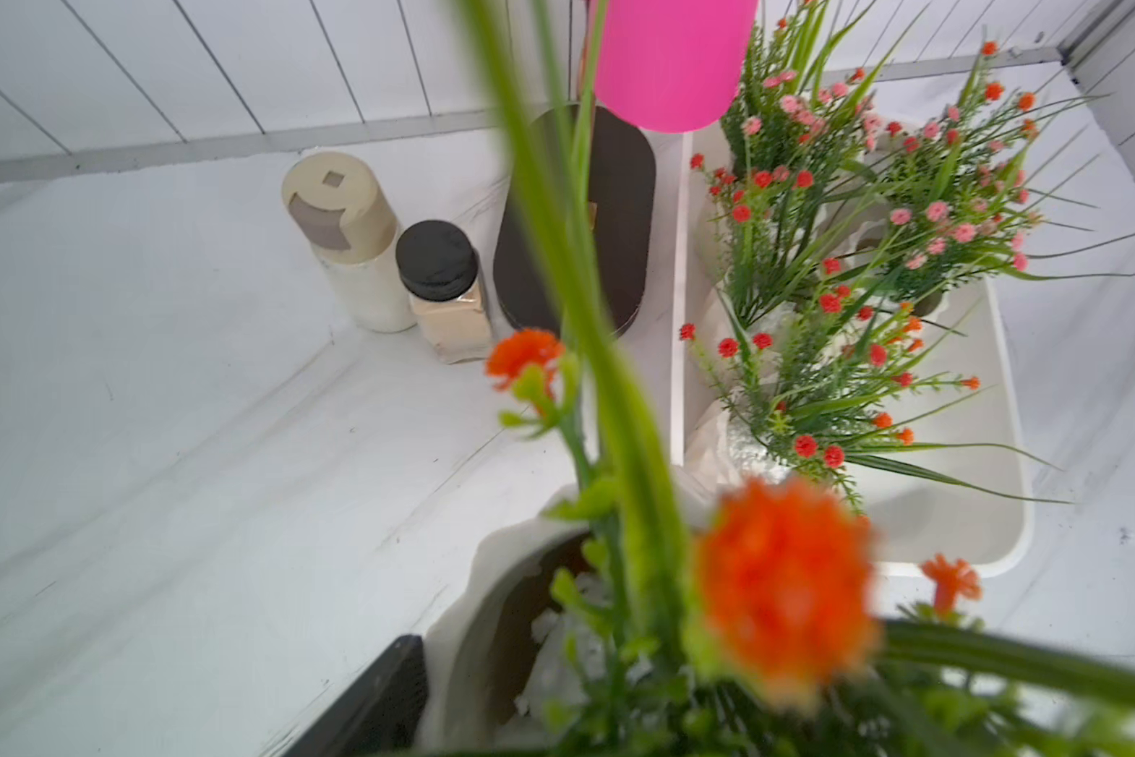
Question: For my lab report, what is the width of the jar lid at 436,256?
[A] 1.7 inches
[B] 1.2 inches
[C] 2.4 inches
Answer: [A] 1.7 inches

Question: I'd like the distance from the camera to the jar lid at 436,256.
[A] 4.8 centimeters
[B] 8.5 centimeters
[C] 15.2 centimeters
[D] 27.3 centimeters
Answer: [D] 27.3 centimeters

